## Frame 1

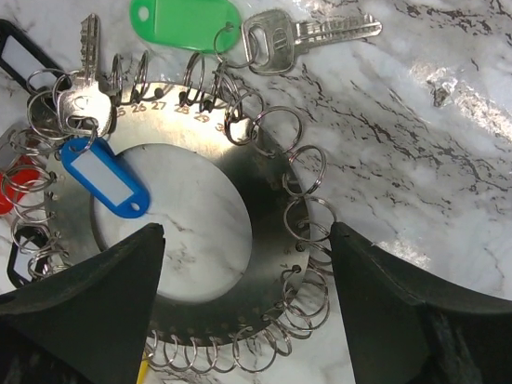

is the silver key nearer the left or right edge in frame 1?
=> Left.
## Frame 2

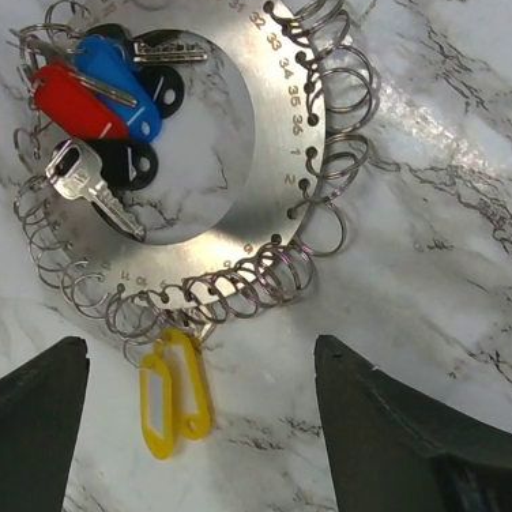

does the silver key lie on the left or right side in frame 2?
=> Left.
